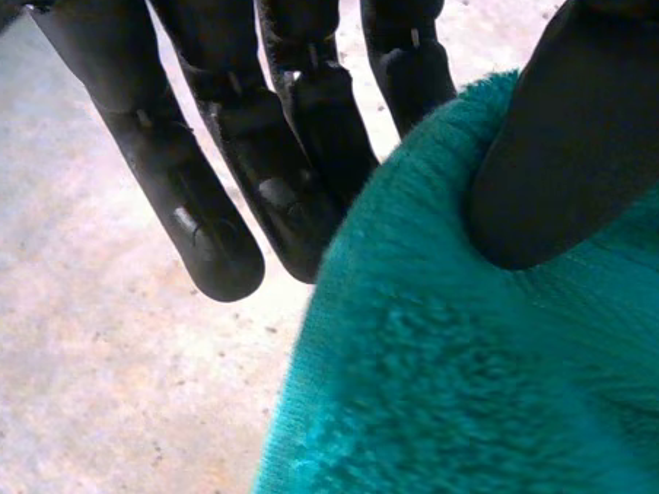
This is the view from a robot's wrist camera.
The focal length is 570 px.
Question: How much distance separates the camera from the spot at pixel 142,427? Tell me briefly.
Answer: Maybe 27.8 in.

Question: Between the spot at pixel 70,394 and the spot at pixel 142,427, what's the distance? Answer in a sentence.
Answer: They're about 4.7 in apart.

Question: What distance separates the spot at pixel 199,385 from the camera? Answer in a sentence.
Answer: It's about 27.9 in away.

Question: Tell me how far into the scene the spot at pixel 70,394 sits, measured from the camera. Answer in a sentence.
Answer: It's roughly 29.7 in from the lens.

Question: How far away does the spot at pixel 83,394 sit from the point where this was shot? Tell me briefly.
Answer: 29.5 in from the camera.

Question: Checking: how far is the spot at pixel 251,424 from my camera right now? Tell me briefly.
Answer: Maybe 26.4 in.

Question: how far away is the spot at pixel 199,385 from the spot at pixel 251,424
Answer in a sentence.
Answer: That's roughly 3.4 in.

